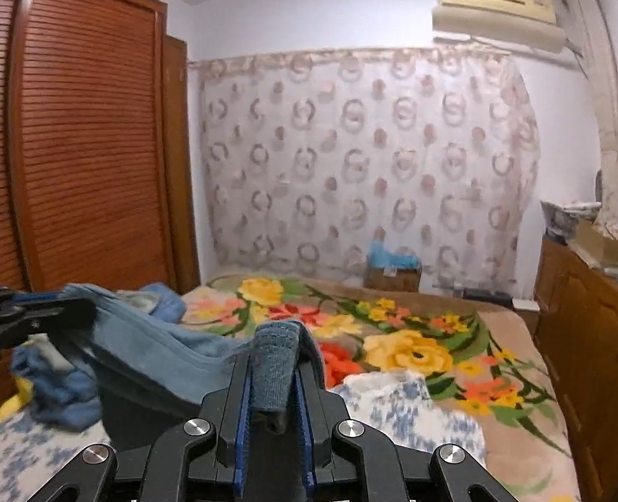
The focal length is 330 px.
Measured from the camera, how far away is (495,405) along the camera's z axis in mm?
740

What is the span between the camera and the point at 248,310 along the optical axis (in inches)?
51.27

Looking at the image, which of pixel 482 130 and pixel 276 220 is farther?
pixel 276 220

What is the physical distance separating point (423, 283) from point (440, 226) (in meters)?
0.383

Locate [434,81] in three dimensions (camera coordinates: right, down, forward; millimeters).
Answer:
(781, -1033, 1732)

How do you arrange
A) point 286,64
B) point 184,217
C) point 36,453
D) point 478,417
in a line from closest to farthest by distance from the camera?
point 36,453 < point 478,417 < point 286,64 < point 184,217

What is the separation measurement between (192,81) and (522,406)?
262.5cm

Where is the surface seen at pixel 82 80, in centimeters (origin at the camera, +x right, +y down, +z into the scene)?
(-74.3, -61.1, 82.8)

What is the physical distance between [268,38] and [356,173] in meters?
1.125

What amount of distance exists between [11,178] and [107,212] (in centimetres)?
41.9

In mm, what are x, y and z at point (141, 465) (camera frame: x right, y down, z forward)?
(-38, 50, 58)

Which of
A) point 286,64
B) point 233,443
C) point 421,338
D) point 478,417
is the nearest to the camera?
point 233,443

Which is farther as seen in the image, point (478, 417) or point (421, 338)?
point (421, 338)

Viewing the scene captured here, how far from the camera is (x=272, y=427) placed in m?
0.098

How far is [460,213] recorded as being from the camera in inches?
74.66

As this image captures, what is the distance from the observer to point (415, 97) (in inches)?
70.87

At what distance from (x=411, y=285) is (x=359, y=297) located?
0.597 metres

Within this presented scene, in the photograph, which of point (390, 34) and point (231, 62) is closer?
point (390, 34)

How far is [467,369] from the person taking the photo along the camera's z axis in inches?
36.21

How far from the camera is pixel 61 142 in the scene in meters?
0.801

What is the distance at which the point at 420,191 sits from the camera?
6.414 ft

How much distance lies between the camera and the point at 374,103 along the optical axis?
6.191ft

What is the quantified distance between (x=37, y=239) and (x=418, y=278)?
6.084ft
